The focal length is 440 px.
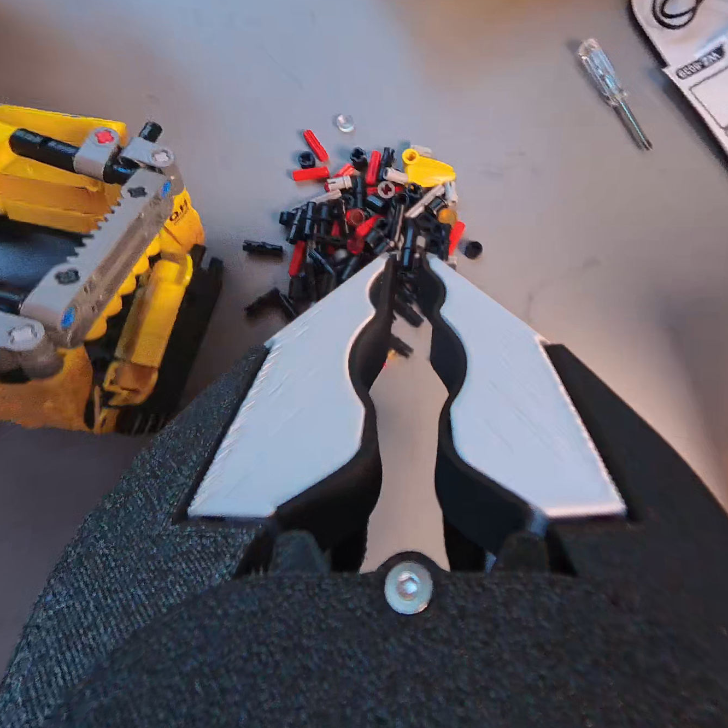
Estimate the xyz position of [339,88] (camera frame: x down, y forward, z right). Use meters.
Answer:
(-0.134, 0.197, -0.011)

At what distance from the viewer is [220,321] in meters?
0.19

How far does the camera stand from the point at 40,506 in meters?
0.20

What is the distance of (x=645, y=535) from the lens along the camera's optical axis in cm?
6.1

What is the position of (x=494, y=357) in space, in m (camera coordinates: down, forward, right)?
(-0.002, 0.090, 0.028)

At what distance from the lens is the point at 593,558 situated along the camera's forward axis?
0.194 ft

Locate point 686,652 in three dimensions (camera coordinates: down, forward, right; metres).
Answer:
(0.030, 0.048, 0.035)

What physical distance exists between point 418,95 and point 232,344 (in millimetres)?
143

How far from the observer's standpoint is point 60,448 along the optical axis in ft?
0.65

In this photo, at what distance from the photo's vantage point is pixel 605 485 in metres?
0.07

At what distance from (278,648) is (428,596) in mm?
17

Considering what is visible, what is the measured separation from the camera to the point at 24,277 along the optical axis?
177 millimetres

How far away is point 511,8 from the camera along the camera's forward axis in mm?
190

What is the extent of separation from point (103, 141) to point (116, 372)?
68mm

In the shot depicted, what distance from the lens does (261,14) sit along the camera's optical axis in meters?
0.20
